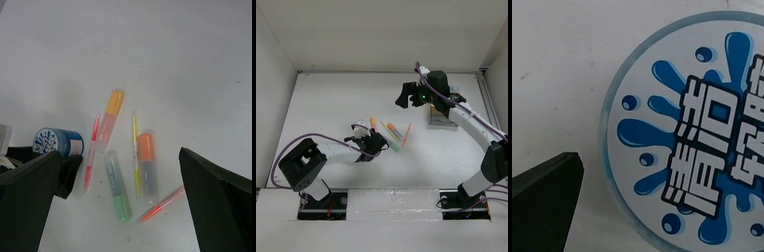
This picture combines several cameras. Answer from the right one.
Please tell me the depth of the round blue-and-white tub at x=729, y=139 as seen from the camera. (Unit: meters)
approximately 0.086 meters
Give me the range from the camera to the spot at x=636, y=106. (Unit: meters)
approximately 0.089 meters
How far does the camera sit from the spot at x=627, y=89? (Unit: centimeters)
approximately 8.9 centimeters
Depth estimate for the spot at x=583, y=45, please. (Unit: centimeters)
approximately 16.1 centimeters
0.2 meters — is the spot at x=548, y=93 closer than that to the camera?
yep
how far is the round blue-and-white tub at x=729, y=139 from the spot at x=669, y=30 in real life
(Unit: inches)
approximately 1.2 inches
